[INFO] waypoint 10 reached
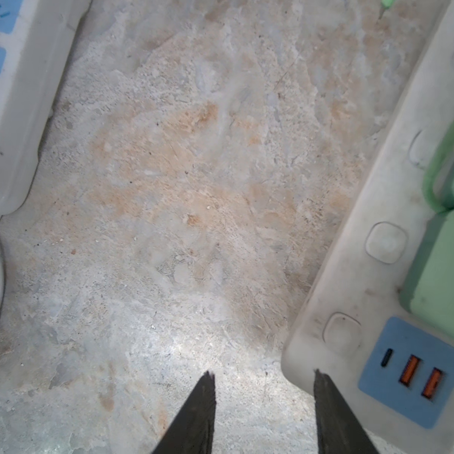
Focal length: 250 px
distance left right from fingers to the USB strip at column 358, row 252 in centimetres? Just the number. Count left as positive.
-4.4
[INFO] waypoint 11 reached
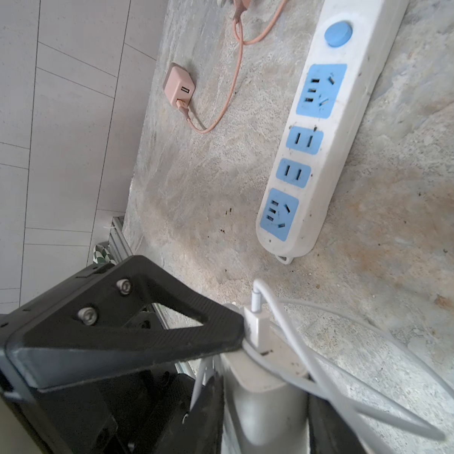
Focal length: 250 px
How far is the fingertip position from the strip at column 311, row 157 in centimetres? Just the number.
15.2
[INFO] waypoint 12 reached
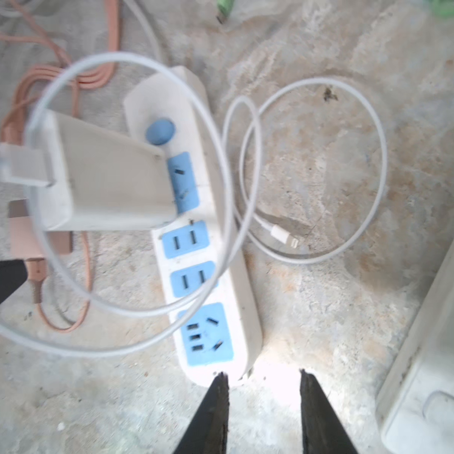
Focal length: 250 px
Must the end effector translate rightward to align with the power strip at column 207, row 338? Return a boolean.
false
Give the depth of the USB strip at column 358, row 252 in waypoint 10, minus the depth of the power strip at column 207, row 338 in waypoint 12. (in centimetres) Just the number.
-4.3
